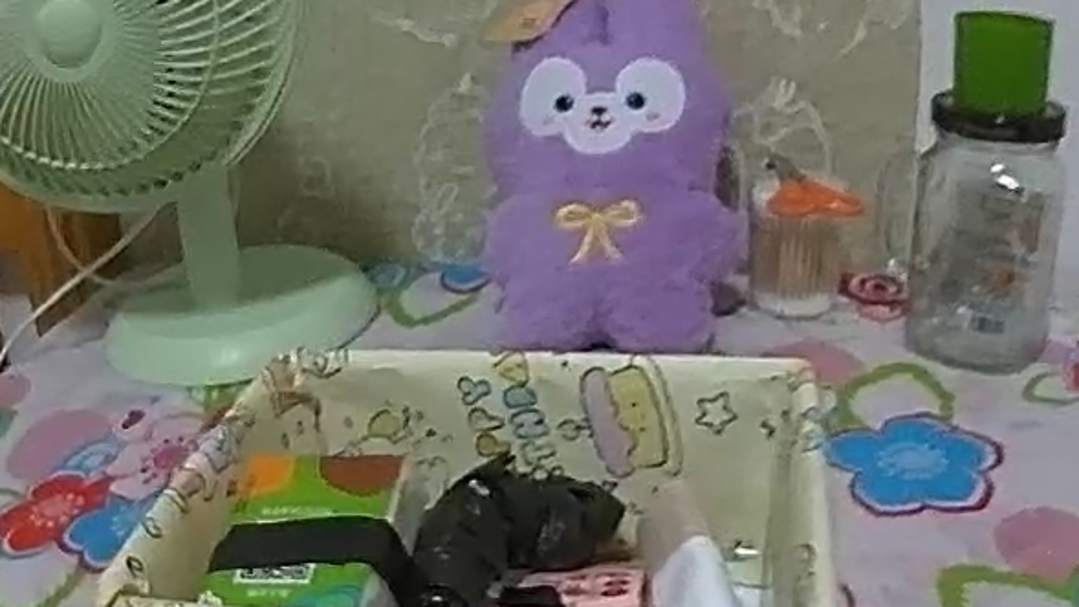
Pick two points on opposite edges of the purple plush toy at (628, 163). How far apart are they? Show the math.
Physical size ≈ 12.7 cm
Opposite edges: (492, 159), (717, 166)
Apparent size = √((717 - 492)² + (166 - 159)²) = 225 px
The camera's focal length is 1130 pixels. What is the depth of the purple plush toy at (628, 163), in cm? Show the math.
Distance from the camera = focal length · physical size / apparent size = 1130 · 12.7 / 225 = 63.8 cm
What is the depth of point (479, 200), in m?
0.735
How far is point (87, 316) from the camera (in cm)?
67.4
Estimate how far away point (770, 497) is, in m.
0.404
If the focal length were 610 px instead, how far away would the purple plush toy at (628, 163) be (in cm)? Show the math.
Distance from the camera = focal length · physical size / apparent size = 610 · 12.7 / 225 = 34.4 cm
